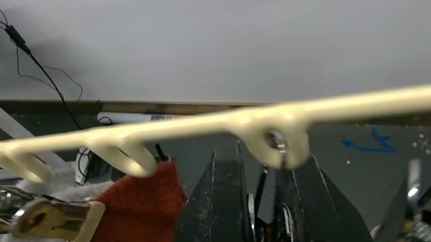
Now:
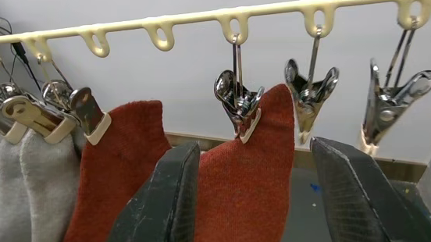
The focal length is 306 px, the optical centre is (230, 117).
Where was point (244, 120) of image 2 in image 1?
moved
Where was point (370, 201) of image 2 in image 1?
on the gripper
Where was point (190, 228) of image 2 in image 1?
on the gripper
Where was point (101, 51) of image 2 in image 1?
moved
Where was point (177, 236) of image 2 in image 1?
on the gripper
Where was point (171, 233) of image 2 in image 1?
on the gripper
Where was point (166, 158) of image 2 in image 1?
on the gripper
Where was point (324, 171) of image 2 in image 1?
on the gripper
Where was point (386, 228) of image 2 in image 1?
on the gripper
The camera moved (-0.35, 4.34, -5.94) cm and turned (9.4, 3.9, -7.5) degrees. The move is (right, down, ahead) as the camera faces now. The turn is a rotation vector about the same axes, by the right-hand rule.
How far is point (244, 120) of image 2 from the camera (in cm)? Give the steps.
Same point in image 1: it moved, so can't triangulate
Depth by eye ≈ 18.0 cm
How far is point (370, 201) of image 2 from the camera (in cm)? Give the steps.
Same point in image 1: it moves with the camera, so can't triangulate
Depth by eye ≈ 6.7 cm
